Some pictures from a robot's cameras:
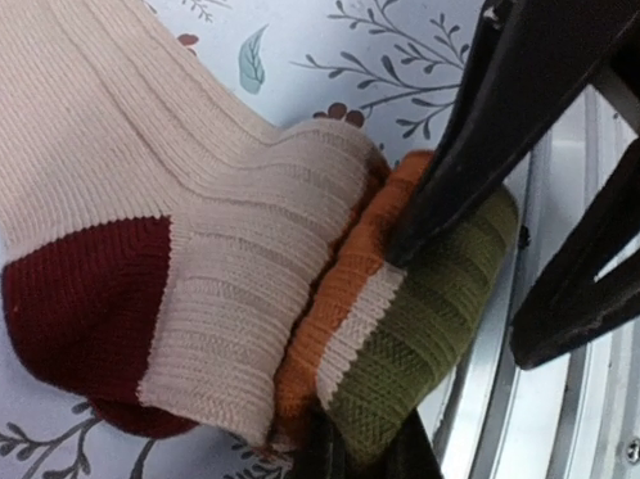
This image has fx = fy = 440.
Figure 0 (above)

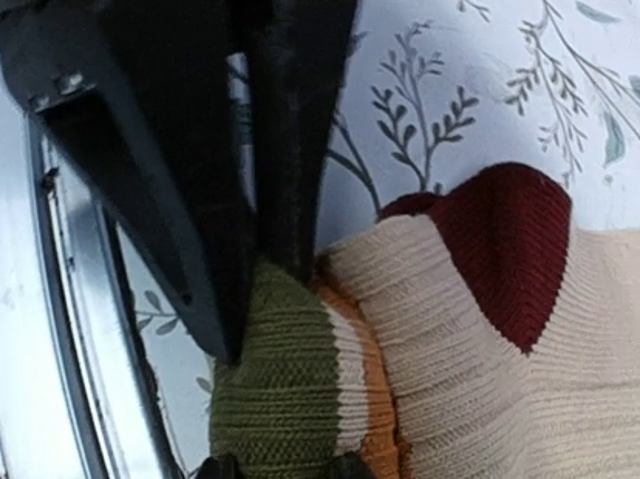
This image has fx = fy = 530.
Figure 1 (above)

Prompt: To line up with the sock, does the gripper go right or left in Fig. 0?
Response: Left

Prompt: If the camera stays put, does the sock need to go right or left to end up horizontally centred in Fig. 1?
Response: Left

